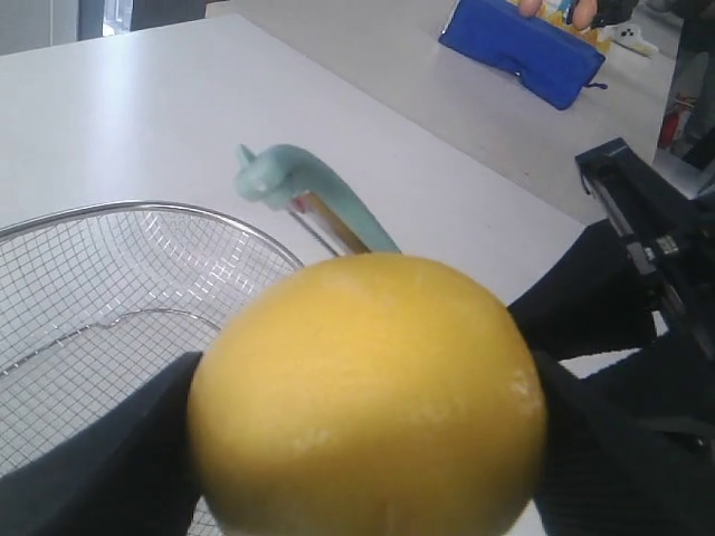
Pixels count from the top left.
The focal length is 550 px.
**How far does the camera sit from the surface at <584, 134>? Reply in plain English.**
The camera sees the surface at <584, 134> at a depth of 101.2 centimeters.

**Camera distance of the blue case @ <520, 46>? Reply in plain English.**
From the viewpoint of this photo, the blue case @ <520, 46> is 112.1 centimeters away.

**Compute the depth of the lemon @ <369, 391> in camera coordinates. Reply in plain English.**
From the viewpoint of this photo, the lemon @ <369, 391> is 8.2 centimeters away.

**Distance between the lemon @ <369, 391> and the blue case @ <520, 46> please
Reply in plain English.**
Measured point to point, the lemon @ <369, 391> and the blue case @ <520, 46> are 116.8 centimeters apart.

**Looking at this photo, what's the depth of the surface at <58, 19>? Reply in plain English.**
From where the picture was taken, the surface at <58, 19> is about 112.4 centimeters away.

**Estimate the camera's range to the surface at <24, 94>. Reply in plain English.**
The distance between the camera and the surface at <24, 94> comes out to 54.2 centimeters.

